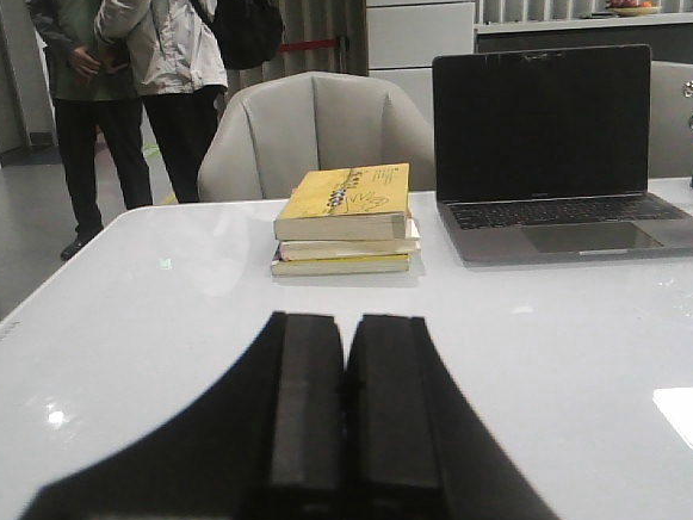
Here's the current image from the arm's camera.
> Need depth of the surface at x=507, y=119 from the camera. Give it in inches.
32.1
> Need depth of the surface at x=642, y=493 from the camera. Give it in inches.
13.7
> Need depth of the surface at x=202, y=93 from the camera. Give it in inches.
79.6
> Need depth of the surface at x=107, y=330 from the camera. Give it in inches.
22.5
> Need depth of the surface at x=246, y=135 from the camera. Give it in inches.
45.3
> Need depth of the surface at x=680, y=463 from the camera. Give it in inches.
14.5
